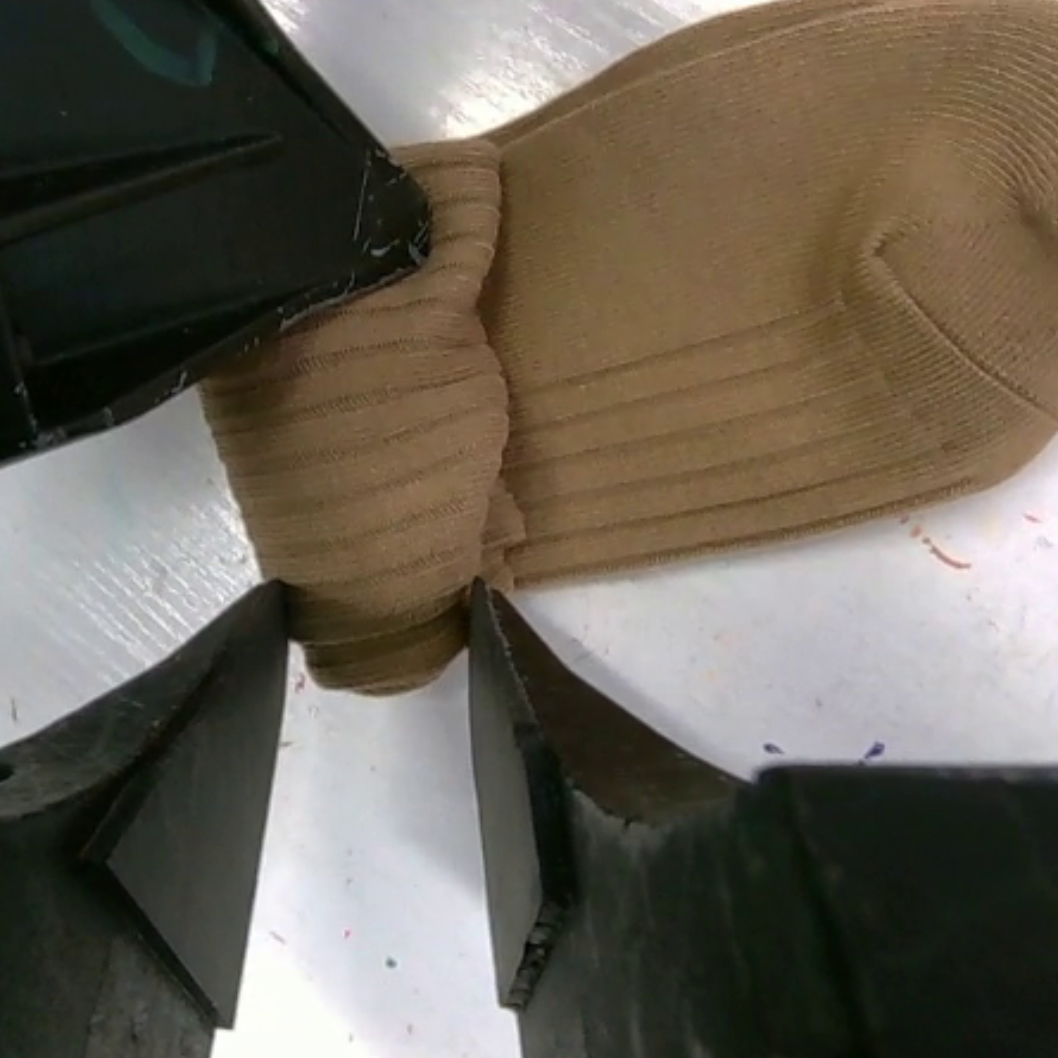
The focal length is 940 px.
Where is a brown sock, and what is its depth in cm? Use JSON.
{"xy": [795, 279], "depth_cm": 14.6}
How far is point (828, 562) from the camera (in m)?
0.16
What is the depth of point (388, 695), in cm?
16.1
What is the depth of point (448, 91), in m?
0.17
